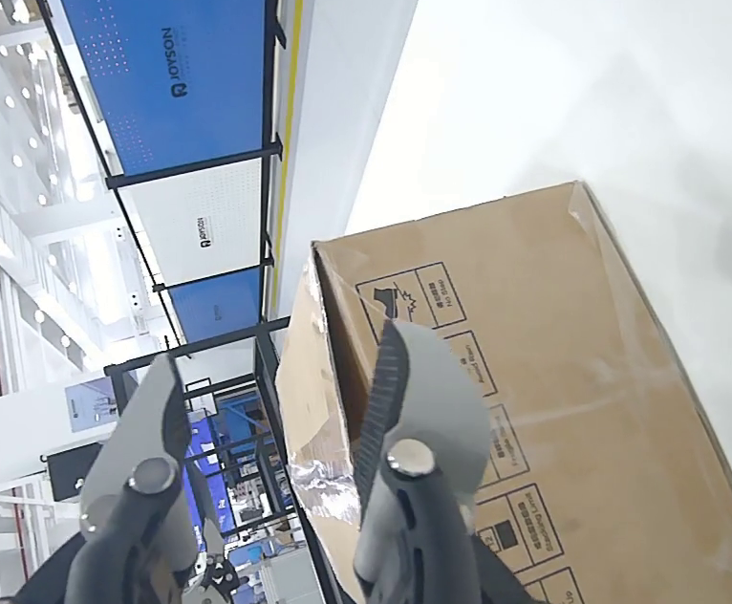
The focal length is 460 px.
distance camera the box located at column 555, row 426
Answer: It's roughly 0.227 m from the lens.
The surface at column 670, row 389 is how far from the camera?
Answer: Its depth is about 0.248 m.
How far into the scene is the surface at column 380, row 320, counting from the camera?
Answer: Close to 0.224 m.
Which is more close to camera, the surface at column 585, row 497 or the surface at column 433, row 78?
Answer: The closer one is the surface at column 585, row 497.
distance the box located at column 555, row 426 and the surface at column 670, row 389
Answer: It's about 0.069 m.
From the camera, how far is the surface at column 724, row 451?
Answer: Somewhere near 0.245 m.
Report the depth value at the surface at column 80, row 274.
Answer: Around 5.441 m.
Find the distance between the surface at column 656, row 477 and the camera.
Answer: Maybe 0.230 m.
